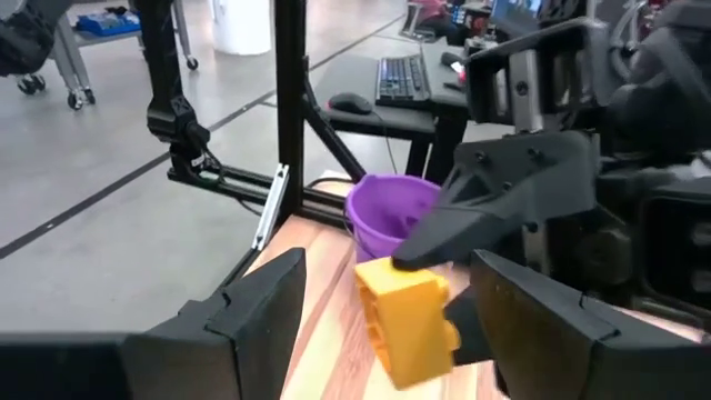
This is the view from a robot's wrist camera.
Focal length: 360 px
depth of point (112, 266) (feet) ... 5.3
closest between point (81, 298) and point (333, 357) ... point (333, 357)
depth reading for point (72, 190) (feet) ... 6.6
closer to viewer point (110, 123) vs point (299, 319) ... point (299, 319)
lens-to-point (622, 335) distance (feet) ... 0.2
